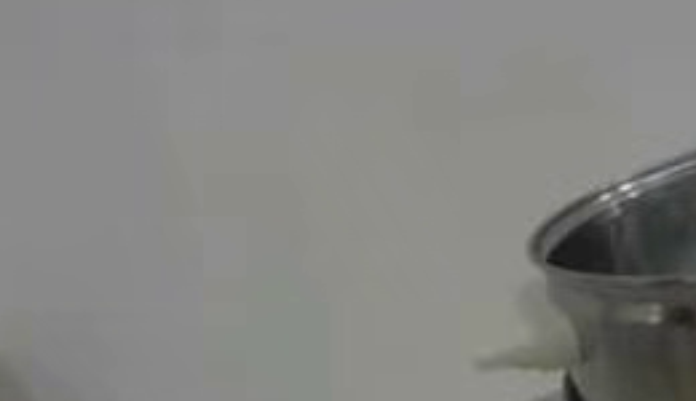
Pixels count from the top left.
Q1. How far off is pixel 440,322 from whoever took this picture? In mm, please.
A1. Approximately 722 mm.

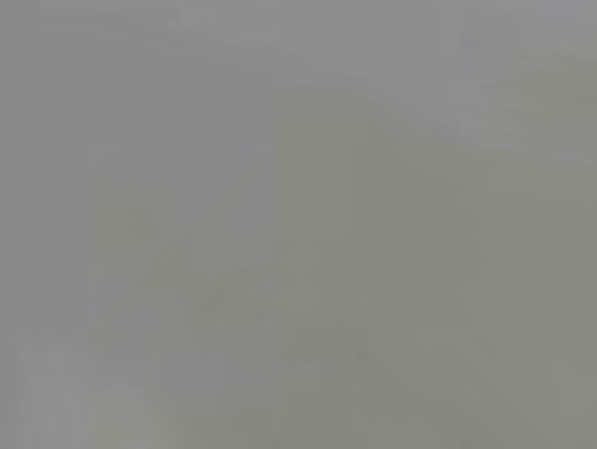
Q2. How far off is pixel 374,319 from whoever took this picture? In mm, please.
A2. Approximately 689 mm.

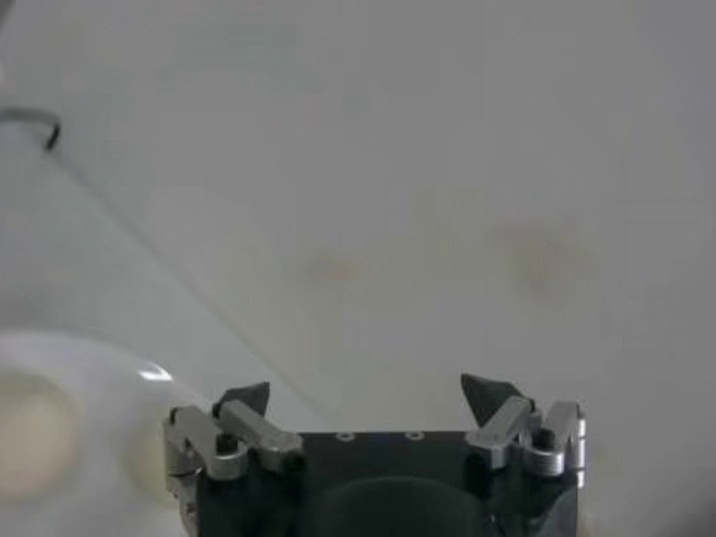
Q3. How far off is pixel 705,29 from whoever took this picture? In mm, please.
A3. Approximately 453 mm.

